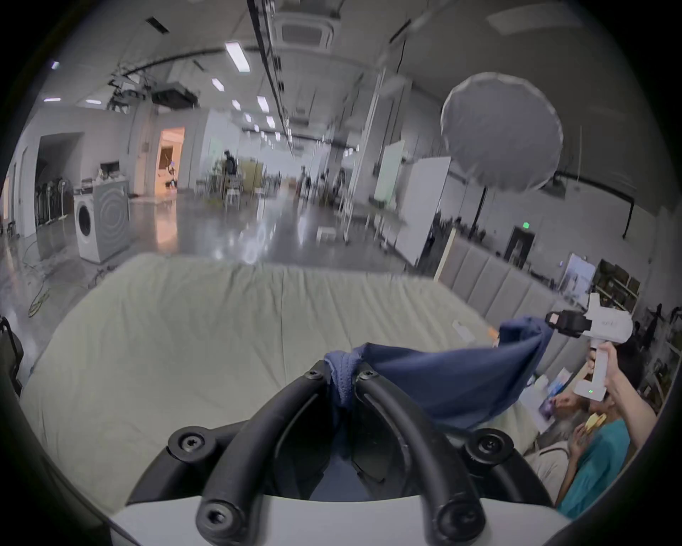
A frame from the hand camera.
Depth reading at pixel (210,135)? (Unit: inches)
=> 185.9
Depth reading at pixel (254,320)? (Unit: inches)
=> 24.6
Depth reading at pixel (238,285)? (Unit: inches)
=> 30.9
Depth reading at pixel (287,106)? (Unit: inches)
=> 225.8
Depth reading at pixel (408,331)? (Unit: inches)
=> 30.5
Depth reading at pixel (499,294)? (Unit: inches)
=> 34.5
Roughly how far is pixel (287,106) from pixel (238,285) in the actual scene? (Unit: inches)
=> 323.7
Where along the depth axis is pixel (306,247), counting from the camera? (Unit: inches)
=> 115.2
